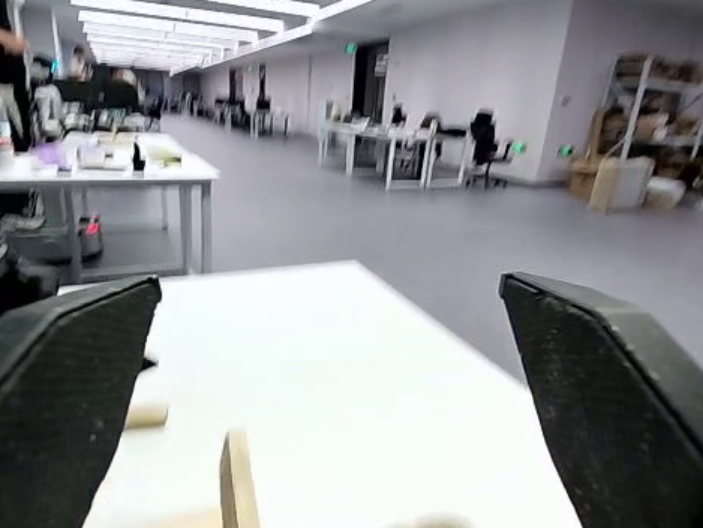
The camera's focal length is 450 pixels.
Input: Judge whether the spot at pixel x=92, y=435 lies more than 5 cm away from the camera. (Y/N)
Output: Y.
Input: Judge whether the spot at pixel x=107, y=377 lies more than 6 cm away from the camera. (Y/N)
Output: Y.
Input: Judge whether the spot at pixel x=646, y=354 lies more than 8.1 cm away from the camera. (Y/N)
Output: N.
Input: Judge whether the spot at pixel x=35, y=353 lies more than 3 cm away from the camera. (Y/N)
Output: Y.
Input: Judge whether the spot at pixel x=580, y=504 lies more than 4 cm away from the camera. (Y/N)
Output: Y.
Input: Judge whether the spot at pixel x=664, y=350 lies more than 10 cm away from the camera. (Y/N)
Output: N.
